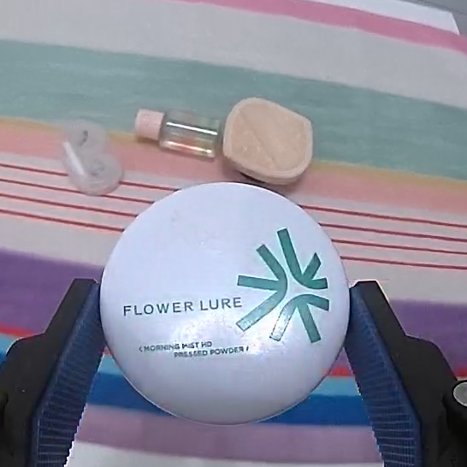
Query: A puck slides from the cloth located at (140, 60) horizontally toward the left border of the image. Will it go over the image's central vertical line?
A) no
B) yes
Result: A
Query: Which side of the cloth located at (140, 60) do I nudge, right or left, so it ends up farther from the middle of the image?
A) right
B) left
Result: A
